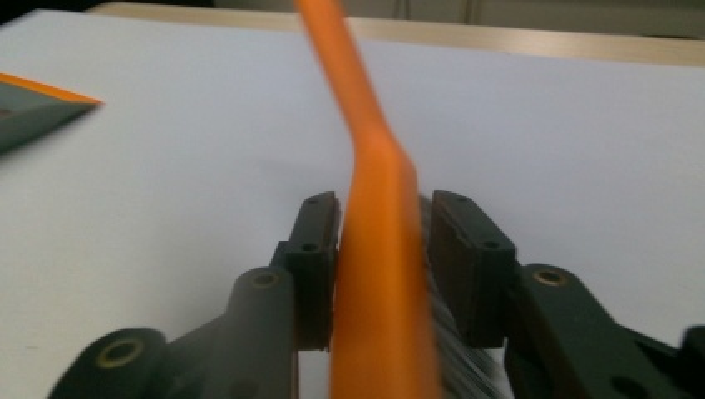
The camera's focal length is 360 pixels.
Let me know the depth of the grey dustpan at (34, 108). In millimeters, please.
Around 280 millimeters.
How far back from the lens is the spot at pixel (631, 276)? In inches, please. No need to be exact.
I'd say 6 inches.
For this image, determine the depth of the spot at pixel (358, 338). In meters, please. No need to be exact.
Maybe 0.08 meters.
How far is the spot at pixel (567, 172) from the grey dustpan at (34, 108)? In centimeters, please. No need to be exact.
Looks like 38 centimeters.
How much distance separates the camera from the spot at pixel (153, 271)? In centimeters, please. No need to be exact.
Looks like 18 centimeters.
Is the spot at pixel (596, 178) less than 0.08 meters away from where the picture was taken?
nope
